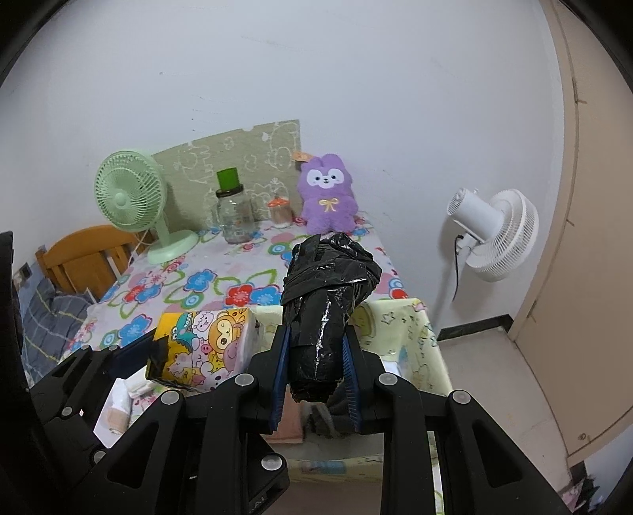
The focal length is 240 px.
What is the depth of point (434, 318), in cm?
98.3
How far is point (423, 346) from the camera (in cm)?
19.4
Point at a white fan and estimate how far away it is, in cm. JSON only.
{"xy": [502, 227], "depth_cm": 50.6}
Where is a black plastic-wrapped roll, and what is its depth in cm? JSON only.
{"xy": [332, 274], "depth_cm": 12.3}
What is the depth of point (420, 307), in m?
0.220
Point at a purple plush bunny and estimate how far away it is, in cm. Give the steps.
Position in the image: (324, 186)
Edges: (302, 198), (352, 190)
Span in the image = √((352 − 302)² + (198 − 190)²) = 51 px
Real span ≈ 12.4 cm
Depth = focal length × real span ÷ span in the image = 240 × 12.4 ÷ 51 = 58.4 cm
